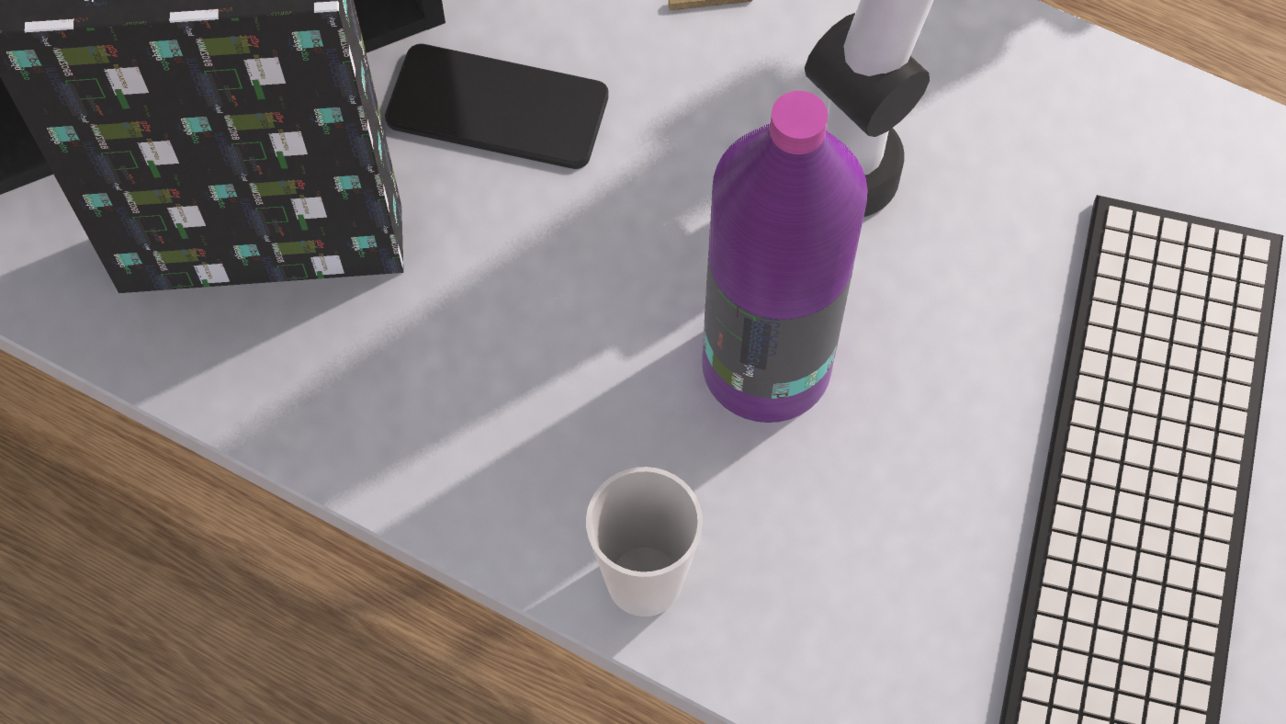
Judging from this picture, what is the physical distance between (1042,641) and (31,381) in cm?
119.2

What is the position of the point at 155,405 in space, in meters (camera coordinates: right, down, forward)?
(-0.327, 0.029, 1.287)

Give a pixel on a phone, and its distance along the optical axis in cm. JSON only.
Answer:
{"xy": [497, 106], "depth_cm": 137.7}

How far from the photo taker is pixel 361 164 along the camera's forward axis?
119.5 centimetres

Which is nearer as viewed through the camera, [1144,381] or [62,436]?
[1144,381]

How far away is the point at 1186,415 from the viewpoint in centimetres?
126.4

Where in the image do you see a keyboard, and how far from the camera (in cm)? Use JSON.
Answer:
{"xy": [1146, 474], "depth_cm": 124.6}

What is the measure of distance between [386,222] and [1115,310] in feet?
1.61

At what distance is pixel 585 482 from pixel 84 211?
0.36 metres

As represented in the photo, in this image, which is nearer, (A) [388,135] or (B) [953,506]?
(B) [953,506]

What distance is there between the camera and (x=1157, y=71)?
139.8cm

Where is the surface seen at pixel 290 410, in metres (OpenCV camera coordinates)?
(-0.236, 0.032, 1.286)

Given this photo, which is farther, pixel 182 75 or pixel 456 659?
pixel 456 659

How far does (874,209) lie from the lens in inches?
52.67

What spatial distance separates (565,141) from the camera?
4.477 ft

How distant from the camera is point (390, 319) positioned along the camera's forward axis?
1.31 metres

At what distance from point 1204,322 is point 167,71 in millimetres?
695

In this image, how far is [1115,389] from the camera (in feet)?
4.17

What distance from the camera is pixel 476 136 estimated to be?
1366 millimetres
